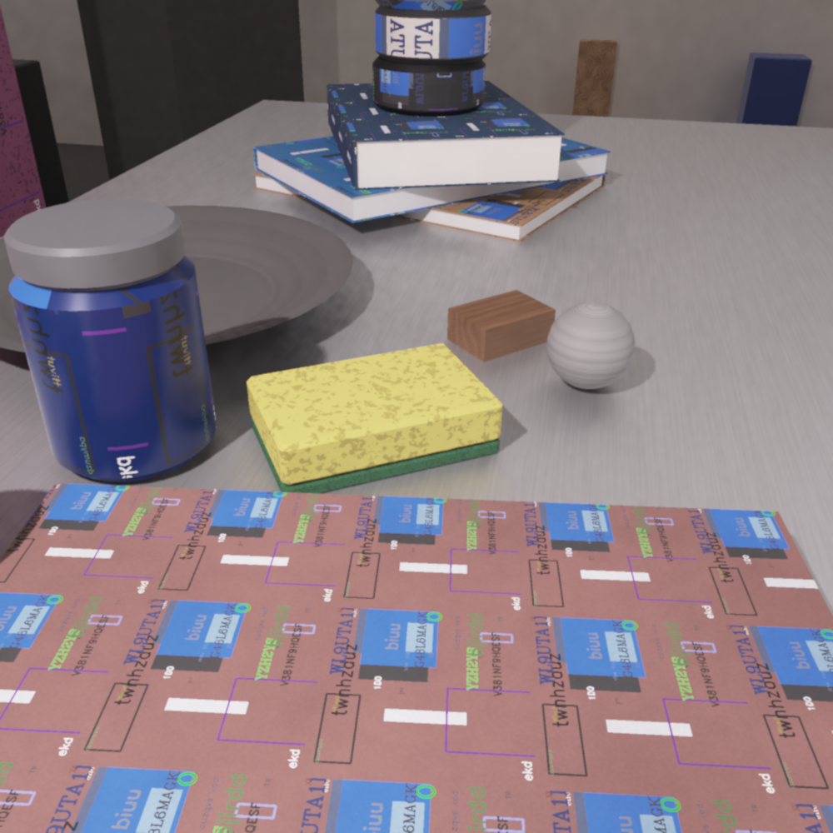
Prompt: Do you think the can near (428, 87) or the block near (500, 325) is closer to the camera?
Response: The block

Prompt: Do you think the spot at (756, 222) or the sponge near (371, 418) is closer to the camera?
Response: The sponge near (371, 418)

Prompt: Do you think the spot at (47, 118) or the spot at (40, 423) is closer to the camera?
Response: The spot at (40, 423)

